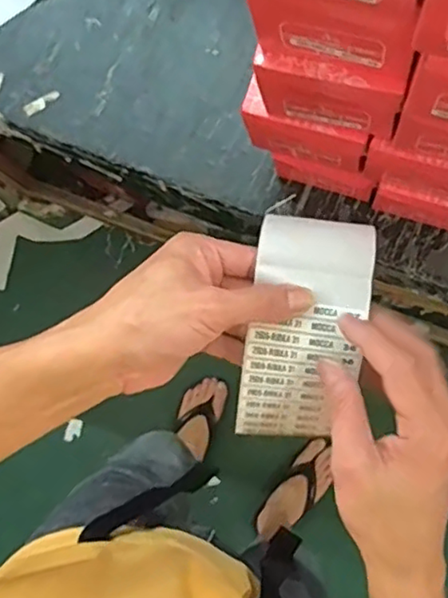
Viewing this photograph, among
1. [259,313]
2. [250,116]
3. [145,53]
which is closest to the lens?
[259,313]

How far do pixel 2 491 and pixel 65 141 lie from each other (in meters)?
0.964

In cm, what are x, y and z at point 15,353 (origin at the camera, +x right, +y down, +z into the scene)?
(-10.8, 2.8, 35.2)

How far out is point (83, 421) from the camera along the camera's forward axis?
152.9cm

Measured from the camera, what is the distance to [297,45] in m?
0.446

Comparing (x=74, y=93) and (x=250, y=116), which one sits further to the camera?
(x=74, y=93)

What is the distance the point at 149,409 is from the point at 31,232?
53.7cm

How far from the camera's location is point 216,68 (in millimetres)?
788

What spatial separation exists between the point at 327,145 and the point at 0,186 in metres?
1.178

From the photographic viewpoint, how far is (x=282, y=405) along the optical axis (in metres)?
0.400

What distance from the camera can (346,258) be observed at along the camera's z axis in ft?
1.256

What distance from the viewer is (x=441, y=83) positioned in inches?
15.15

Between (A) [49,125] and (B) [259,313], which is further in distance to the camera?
(A) [49,125]

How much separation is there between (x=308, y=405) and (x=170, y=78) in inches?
21.61

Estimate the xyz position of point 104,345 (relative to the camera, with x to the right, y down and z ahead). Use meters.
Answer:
(-0.062, 0.024, 0.346)

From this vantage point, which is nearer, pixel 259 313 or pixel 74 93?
pixel 259 313

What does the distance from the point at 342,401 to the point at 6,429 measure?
188mm

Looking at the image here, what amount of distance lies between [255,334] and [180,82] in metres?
0.514

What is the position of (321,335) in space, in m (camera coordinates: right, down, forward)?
(0.062, 0.023, 0.379)

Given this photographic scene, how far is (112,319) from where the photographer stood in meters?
0.347

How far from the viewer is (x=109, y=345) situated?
0.345 m

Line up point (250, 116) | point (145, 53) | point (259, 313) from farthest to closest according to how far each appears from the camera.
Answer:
point (145, 53) > point (250, 116) > point (259, 313)

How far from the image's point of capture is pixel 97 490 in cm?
75.2
